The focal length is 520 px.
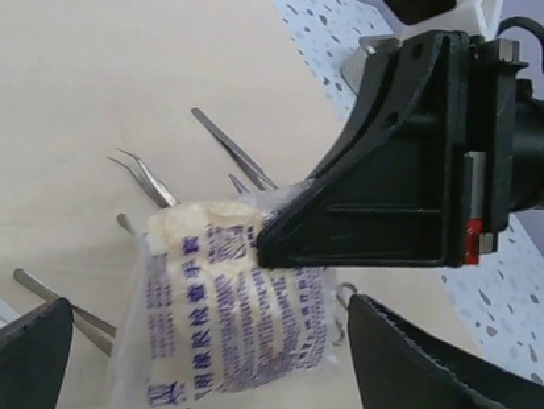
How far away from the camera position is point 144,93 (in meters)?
0.417

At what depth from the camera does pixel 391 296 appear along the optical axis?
0.475m

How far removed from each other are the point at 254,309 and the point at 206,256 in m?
0.029

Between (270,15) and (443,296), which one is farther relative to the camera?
(270,15)

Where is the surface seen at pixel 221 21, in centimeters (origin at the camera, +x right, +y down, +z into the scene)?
(-5.5, -19.7, 55.8)

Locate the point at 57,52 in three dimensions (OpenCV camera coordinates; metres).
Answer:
(-0.163, -0.116, 0.382)

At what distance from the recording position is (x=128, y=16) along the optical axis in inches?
18.12

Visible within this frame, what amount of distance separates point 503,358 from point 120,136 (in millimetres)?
442

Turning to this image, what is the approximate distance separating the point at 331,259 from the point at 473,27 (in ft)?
0.399

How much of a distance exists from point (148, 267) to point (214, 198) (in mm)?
212

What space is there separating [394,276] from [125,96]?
29.4 cm

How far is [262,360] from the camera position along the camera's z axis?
0.691 ft

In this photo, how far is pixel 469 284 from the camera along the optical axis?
58.3 cm

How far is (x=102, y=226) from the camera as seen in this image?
322mm

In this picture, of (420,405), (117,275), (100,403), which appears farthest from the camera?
(117,275)

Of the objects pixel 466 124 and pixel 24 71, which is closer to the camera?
pixel 466 124

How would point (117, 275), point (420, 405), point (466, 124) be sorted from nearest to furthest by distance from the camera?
point (420, 405) < point (466, 124) < point (117, 275)

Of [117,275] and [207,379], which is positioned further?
[117,275]

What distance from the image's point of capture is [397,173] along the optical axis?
8.78 inches

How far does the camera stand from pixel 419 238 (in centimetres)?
22.6

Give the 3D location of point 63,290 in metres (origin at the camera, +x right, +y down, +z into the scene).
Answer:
(-0.118, 0.049, 0.282)

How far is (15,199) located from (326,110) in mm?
381

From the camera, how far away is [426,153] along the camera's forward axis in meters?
0.225
